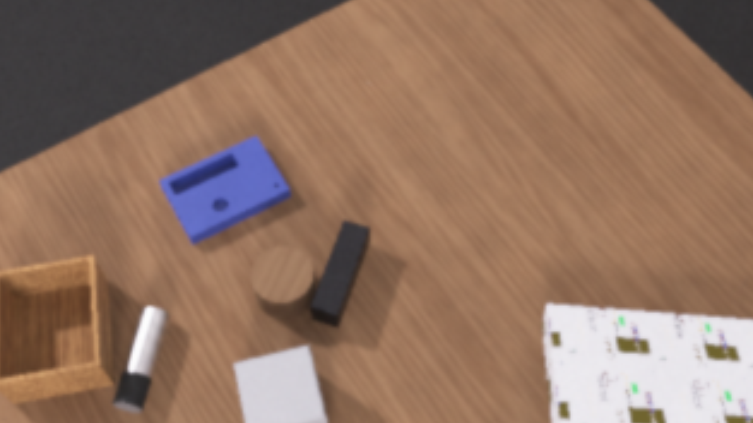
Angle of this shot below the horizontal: 61 deg
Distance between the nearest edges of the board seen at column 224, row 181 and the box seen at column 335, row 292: 5 centimeters
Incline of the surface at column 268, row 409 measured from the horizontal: 0 deg
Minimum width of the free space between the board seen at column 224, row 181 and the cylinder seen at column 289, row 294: 5 centimeters
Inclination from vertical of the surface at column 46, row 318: 90 deg
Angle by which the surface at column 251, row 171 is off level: 1 deg
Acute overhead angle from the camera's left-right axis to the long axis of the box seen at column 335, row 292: 72 deg
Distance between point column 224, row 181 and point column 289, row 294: 12 centimeters
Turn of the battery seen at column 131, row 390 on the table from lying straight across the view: 80 deg
